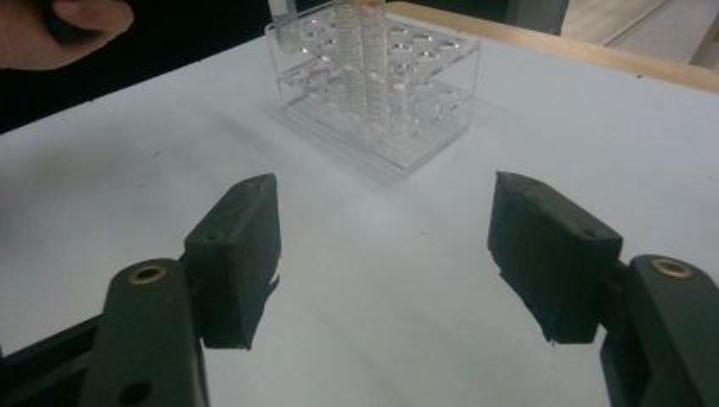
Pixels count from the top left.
Could you check if the spot at x=50, y=246 is closer to the camera than 100 millimetres?
nope

Nearer to camera: the spot at x=356, y=124, or the spot at x=550, y=78?
the spot at x=356, y=124

What's the range from the camera to the spot at x=34, y=161?
318 millimetres

Which is nearest the camera out of the spot at x=233, y=326 and the spot at x=368, y=234?
the spot at x=233, y=326

At what distance from the camera does the spot at x=58, y=343 appear?
61 millimetres

